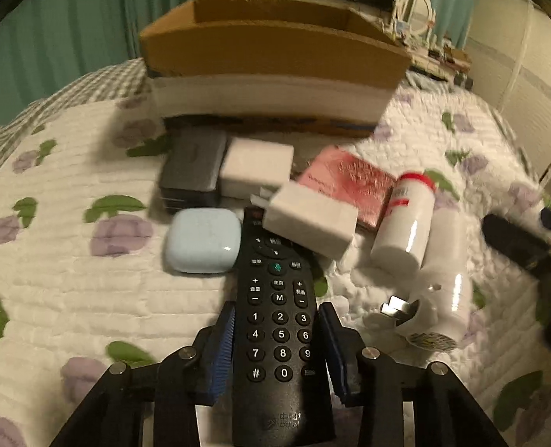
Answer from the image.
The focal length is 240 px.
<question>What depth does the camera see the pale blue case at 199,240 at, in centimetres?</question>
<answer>It's 13.7 centimetres away.</answer>
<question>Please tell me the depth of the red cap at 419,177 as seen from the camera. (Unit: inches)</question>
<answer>About 6.1 inches.</answer>
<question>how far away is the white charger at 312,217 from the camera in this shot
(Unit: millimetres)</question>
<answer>136 millimetres, roughly.</answer>
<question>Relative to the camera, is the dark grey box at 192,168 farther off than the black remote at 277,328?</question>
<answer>yes</answer>
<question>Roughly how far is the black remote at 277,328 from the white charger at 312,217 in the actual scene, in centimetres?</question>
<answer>The distance is about 6.5 centimetres.</answer>
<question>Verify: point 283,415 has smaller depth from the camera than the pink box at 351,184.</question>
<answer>yes</answer>
